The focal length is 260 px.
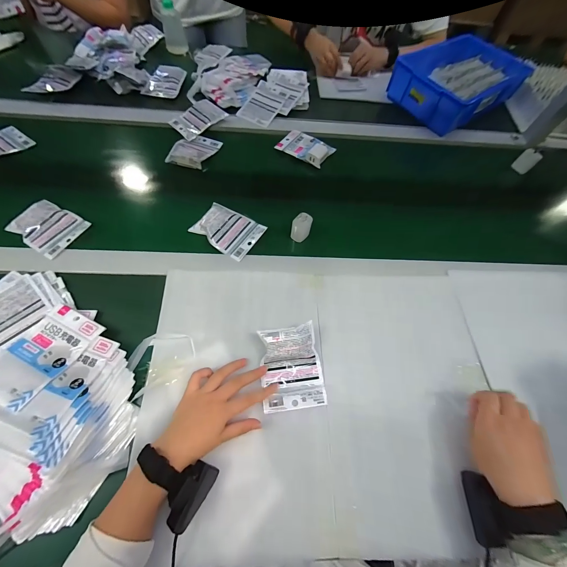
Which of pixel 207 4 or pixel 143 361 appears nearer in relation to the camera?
pixel 143 361

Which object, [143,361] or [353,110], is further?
[353,110]

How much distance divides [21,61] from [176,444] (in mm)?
1209

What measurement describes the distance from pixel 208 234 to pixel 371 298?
1.130ft

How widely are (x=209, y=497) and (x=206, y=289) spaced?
30.9 cm

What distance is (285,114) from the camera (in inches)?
28.81

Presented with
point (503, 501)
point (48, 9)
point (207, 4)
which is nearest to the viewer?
point (503, 501)

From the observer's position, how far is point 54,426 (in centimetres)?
33.7

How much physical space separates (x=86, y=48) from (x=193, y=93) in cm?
34.4

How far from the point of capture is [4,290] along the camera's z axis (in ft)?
1.45

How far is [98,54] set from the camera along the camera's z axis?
756 millimetres

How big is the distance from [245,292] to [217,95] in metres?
0.59

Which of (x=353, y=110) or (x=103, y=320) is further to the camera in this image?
(x=353, y=110)

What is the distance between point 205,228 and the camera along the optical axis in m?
0.54

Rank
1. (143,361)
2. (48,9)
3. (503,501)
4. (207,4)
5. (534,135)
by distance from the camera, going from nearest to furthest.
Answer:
(503,501) → (143,361) → (534,135) → (48,9) → (207,4)

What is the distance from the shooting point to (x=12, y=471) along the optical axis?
316 millimetres

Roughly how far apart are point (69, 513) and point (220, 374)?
238 mm

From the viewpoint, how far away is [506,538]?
0.972ft

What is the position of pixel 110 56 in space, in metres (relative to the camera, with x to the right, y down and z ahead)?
(-0.484, -0.634, 0.740)

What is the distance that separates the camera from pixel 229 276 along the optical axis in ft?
1.66

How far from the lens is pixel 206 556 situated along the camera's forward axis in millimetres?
331

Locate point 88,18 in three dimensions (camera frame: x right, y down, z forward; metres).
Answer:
(-0.610, -0.829, 0.829)

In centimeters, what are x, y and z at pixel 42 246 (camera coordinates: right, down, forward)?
(-46.3, -7.0, 50.9)
